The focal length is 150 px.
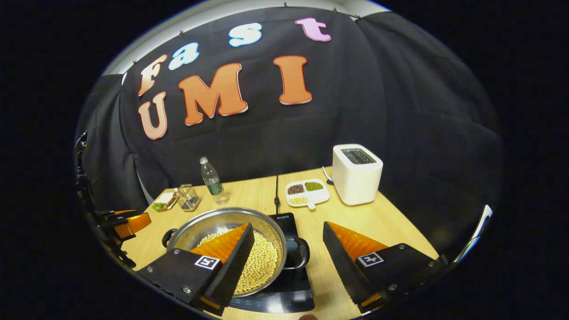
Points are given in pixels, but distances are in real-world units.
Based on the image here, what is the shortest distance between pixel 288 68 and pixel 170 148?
2.783 feet

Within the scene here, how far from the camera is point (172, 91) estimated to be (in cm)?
55.5

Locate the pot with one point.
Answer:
(221, 215)

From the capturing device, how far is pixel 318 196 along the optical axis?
0.499m

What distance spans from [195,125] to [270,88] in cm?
45.5

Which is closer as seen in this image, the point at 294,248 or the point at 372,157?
the point at 294,248

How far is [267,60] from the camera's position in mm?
572

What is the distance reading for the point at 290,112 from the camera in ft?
2.256

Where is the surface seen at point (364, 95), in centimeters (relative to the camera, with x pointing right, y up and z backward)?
(44.0, 40.5, -64.6)

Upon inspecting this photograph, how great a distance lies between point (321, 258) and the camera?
0.884 ft

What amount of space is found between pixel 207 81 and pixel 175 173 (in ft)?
2.240

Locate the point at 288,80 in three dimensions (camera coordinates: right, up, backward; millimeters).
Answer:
(20, 447, -623)

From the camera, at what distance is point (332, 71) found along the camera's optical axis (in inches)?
23.71

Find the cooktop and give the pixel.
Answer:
[275, 300]

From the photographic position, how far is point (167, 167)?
74.0 centimetres

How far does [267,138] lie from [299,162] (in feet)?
0.736

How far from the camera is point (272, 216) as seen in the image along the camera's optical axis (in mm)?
392

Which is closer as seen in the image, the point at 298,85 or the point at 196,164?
the point at 298,85

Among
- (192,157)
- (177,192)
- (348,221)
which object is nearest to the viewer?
(348,221)

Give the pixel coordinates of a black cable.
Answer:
(276, 191)
